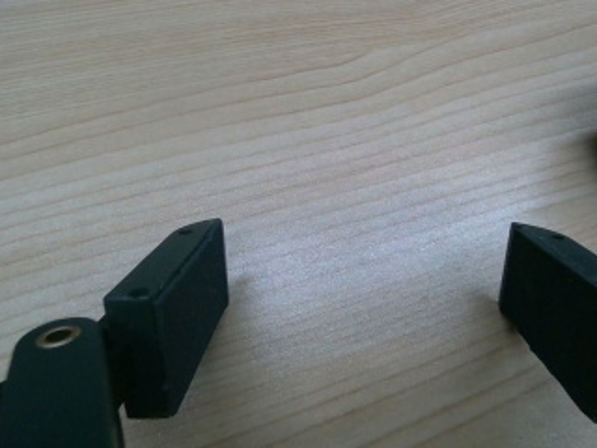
1. How much distance separates the camera from point (x=170, y=344)?
Options: 3 in | 6 in
3 in
2. Find the depth of point (x=480, y=245).
Options: 4 in | 7 in
4 in
3. Which is farther out, point (x=558, y=159) or point (x=540, y=370)?
Options: point (x=540, y=370) | point (x=558, y=159)
point (x=558, y=159)
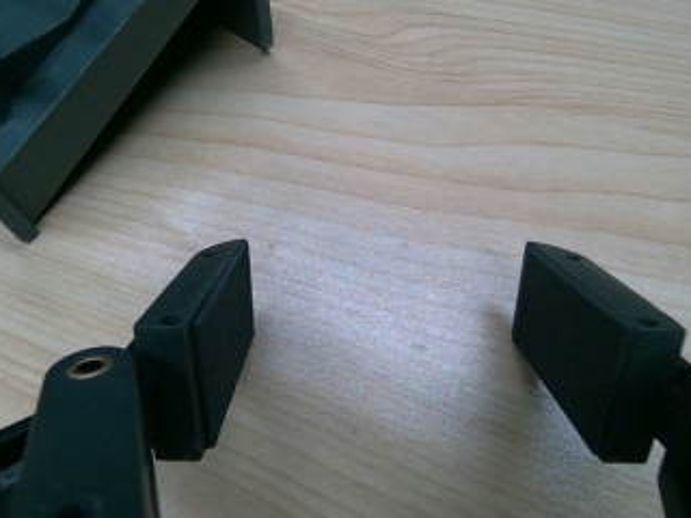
4. How much distance separates the camera from point (x=283, y=108)?
Options: 6 in | 4 in
6 in
5. Find the depth of point (x=547, y=404).
Options: 4 in | 2 in | 7 in | 1 in
4 in
6. Which is farther out, point (x=234, y=37) or point (x=290, y=162)?
Options: point (x=234, y=37) | point (x=290, y=162)
point (x=234, y=37)
